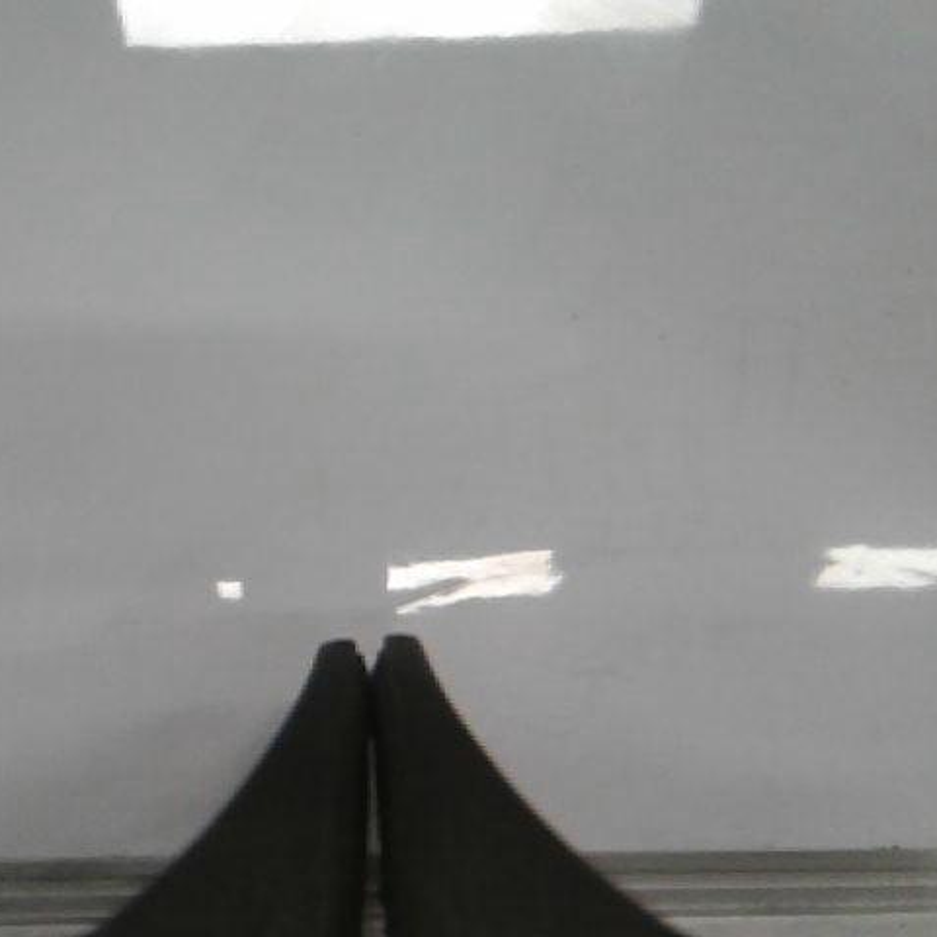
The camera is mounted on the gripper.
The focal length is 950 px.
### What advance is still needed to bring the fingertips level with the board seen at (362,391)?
Approximately 1.7 in.

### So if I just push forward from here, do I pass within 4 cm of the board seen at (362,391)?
Yes.

